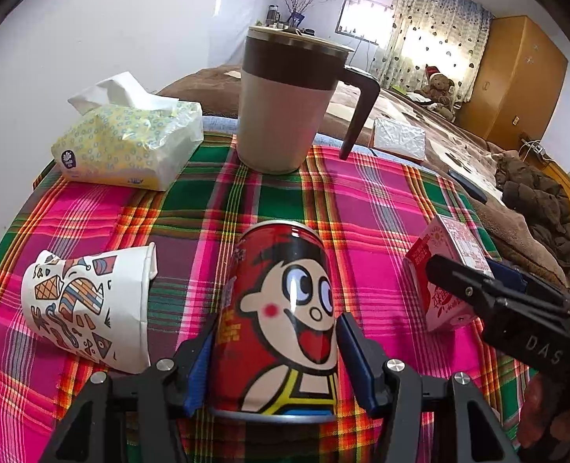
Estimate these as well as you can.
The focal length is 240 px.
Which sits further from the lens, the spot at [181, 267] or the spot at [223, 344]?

spot at [181, 267]

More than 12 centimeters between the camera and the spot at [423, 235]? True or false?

True.

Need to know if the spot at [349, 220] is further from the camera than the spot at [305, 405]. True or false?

True.

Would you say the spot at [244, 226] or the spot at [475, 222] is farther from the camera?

spot at [475, 222]

